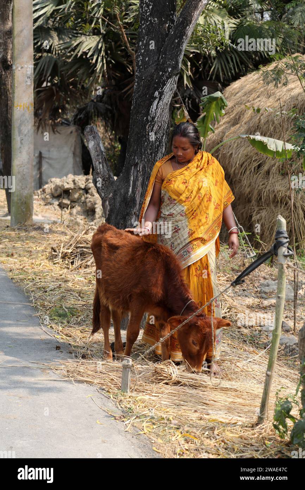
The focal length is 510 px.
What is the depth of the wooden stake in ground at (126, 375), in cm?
396.9
